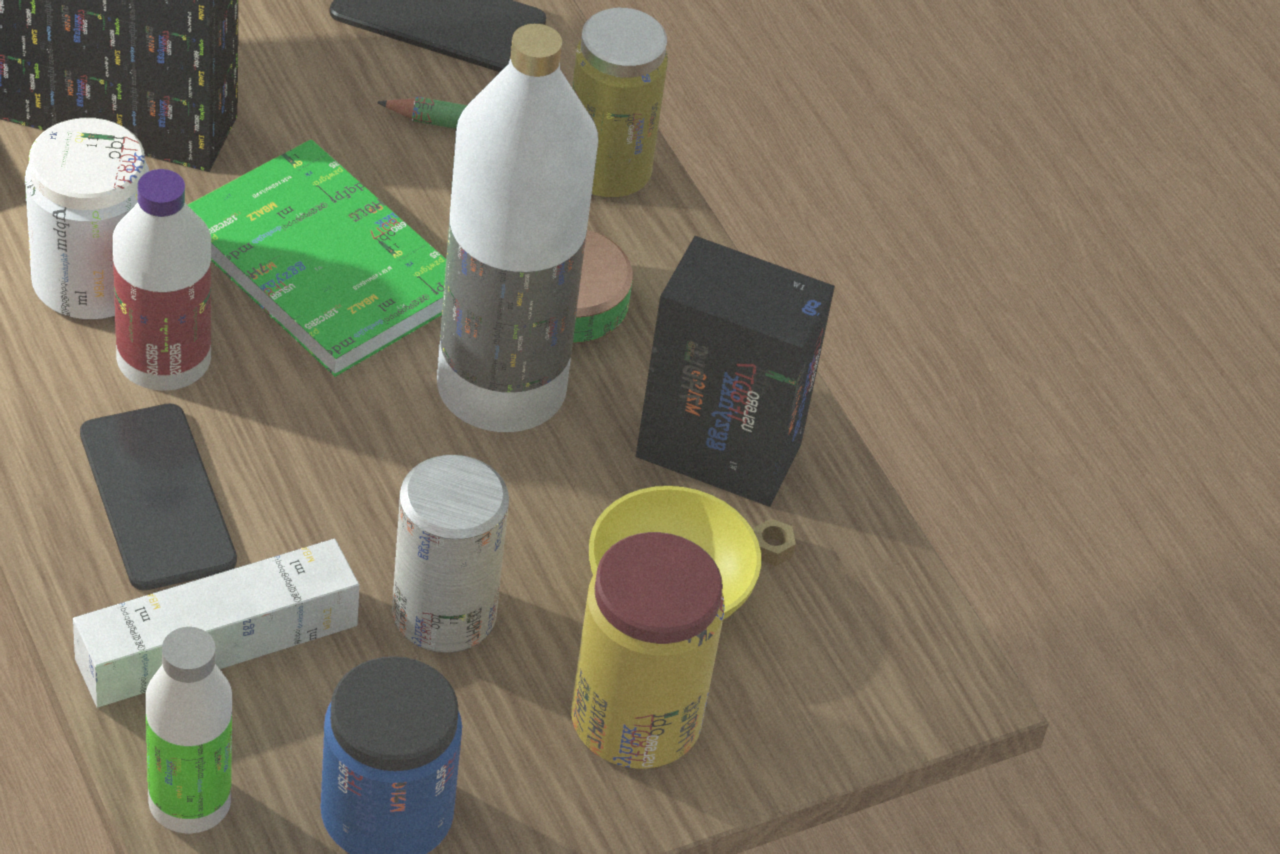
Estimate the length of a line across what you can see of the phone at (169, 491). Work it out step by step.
True size: about 7.0 cm
Edges: (106, 513), (208, 478)
Apparent size = sqrt((208 - 106)^2 + (513 - 478)^2) = 108 px
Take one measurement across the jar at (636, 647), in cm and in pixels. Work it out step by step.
True size: about 8.0 cm
Edges: (581, 640), (714, 659)
Apparent size = sqrt((714 - 581)^2 + (659 - 640)^2) = 134 px
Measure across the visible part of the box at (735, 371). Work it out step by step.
True size: about 10.7 cm
Edges: (651, 353), (812, 388)
Apparent size = sqrt((812 - 651)^2 + (388 - 353)^2) = 165 px
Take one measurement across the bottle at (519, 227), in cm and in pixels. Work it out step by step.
True size: about 8.7 cm
Edges: (450, 219), (585, 236)
Apparent size = sqrt((585 - 450)^2 + (236 - 219)^2) = 136 px
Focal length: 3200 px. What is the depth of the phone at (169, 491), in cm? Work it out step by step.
Depth = focal length * true size / apparent size = 3200 * 7.0 / 108 = 207.4 cm
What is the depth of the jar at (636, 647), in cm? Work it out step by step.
Depth = focal length * true size / apparent size = 3200 * 8.0 / 134 = 191.0 cm
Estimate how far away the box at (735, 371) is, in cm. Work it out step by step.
Depth = focal length * true size / apparent size = 3200 * 10.7 / 165 = 207.5 cm
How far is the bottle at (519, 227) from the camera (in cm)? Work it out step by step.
Depth = focal length * true size / apparent size = 3200 * 8.7 / 136 = 204.7 cm
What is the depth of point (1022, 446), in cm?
337.3
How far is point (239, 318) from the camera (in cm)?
218.0
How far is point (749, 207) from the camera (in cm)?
356.7
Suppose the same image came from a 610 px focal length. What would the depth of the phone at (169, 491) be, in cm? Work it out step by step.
Depth = focal length * true size / apparent size = 610 * 7.0 / 108 = 39.5 cm
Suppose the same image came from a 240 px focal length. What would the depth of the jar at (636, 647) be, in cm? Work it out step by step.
Depth = focal length * true size / apparent size = 240 * 8.0 / 134 = 14.3 cm
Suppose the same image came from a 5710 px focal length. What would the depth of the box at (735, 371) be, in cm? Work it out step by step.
Depth = focal length * true size / apparent size = 5710 * 10.7 / 165 = 370.3 cm
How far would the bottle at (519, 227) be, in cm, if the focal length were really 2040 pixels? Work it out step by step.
Depth = focal length * true size / apparent size = 2040 * 8.7 / 136 = 130.5 cm
